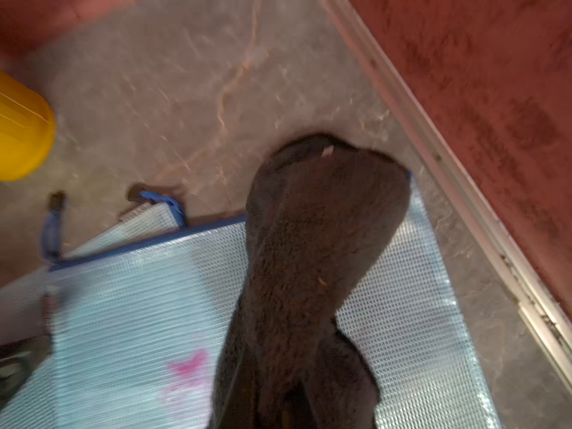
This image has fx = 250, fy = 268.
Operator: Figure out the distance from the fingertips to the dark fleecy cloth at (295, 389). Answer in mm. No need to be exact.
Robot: 25 millimetres
